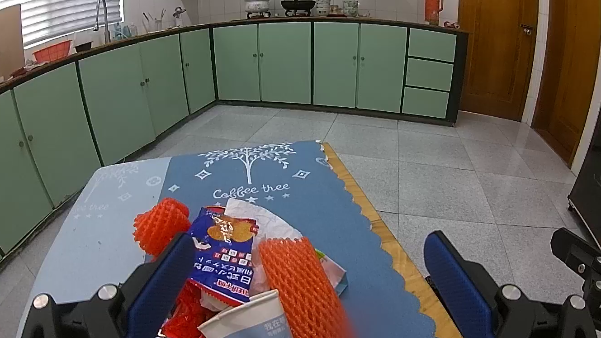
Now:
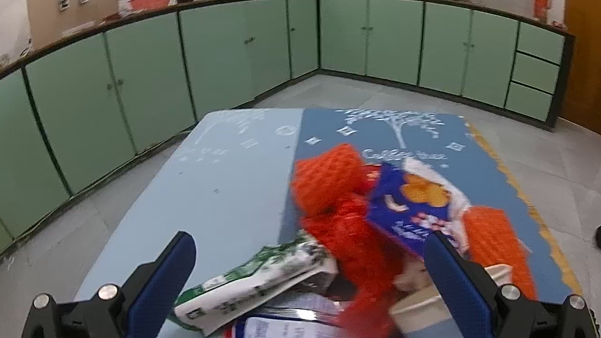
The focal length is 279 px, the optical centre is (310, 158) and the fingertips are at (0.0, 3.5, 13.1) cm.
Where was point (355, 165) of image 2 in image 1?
[173, 216]
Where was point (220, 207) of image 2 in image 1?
[101, 256]
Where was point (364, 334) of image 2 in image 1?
out of view
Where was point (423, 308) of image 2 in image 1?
[213, 324]
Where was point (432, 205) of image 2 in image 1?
[236, 241]
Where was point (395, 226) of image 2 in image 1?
[197, 262]
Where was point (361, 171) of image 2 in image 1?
[180, 219]
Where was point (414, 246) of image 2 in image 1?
[203, 277]
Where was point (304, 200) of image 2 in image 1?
[142, 246]
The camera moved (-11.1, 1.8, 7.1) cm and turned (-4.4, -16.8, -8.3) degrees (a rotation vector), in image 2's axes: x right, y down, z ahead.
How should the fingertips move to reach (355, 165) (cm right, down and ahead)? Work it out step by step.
Same point in image 1: (173, 216)
Lens distortion: too large to triangulate
Estimated depth ≈ 24.1 cm
Right of the camera = (x − centre x) × depth / focal length = (355 − 310) × 24.1 / 279 = 3.9 cm
Down from the camera = (y − centre y) × depth / focal length = (165 − 158) × 24.1 / 279 = 0.6 cm
From the fingertips = (right, down, depth) − fingertips = (3.9, 0.6, 24.1) − (0.0, 3.5, 13.1) = (3.9, -2.9, 11.0) cm
If I closed now, would that point be between the fingertips? no
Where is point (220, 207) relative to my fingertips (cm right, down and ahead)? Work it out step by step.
Same point in image 1: (101, 256)
Lens distortion: too large to triangulate
Estimated depth ≈ 31.9 cm
Right of the camera ≈ -10.8 cm
Down from the camera ≈ 5.9 cm
From the fingertips = (right, down, depth) − fingertips = (-10.8, 5.9, 31.9) − (0.0, 3.5, 13.1) = (-10.8, 2.4, 18.8) cm
If I closed now, would that point be between the fingertips? no
